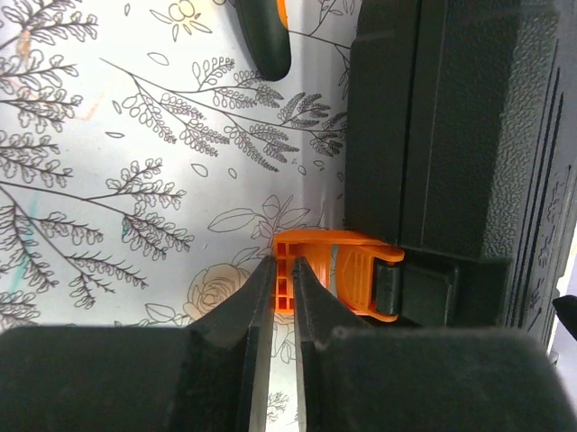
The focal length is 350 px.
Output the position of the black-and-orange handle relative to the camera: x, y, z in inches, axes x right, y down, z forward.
(-0.4, -2.6, 4.4)
